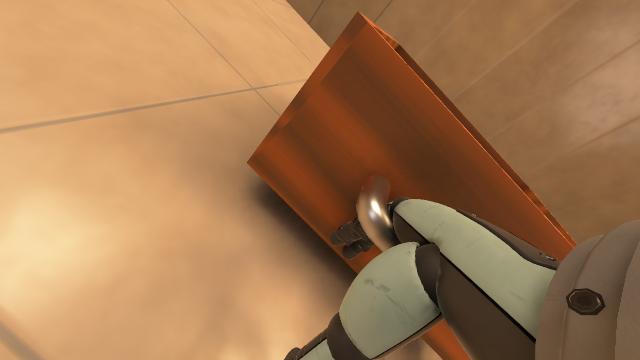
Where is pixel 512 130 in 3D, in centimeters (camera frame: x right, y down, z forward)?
(103.4, -26.6, 124.3)

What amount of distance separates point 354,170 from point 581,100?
5.151 ft

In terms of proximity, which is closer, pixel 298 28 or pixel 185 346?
pixel 185 346

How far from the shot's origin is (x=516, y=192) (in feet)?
0.450

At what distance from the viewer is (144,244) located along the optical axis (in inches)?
5.89

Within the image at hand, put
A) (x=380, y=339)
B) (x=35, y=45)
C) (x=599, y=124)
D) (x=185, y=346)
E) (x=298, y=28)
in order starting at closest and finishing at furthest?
(x=380, y=339), (x=185, y=346), (x=35, y=45), (x=298, y=28), (x=599, y=124)

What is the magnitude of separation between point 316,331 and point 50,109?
253 millimetres

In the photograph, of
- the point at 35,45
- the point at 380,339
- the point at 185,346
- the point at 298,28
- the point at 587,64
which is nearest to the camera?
the point at 380,339

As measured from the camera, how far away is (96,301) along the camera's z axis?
12.2cm

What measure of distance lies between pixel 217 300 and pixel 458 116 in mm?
345

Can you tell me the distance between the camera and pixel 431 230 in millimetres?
77

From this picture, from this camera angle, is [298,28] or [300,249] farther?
[298,28]

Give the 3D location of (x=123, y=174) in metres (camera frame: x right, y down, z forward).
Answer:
(-0.140, -0.004, 0.165)

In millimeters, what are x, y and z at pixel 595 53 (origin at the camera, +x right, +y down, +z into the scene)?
(1209, -555, 1016)

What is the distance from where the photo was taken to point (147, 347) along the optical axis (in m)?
0.124

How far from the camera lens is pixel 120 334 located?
12.1cm

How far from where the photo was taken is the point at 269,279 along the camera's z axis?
0.190 meters

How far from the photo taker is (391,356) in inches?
8.78

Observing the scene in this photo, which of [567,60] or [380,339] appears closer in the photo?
[380,339]

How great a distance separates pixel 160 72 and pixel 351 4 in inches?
53.95

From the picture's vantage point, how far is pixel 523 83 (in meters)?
1.146

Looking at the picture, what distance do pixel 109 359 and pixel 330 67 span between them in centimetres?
19.6
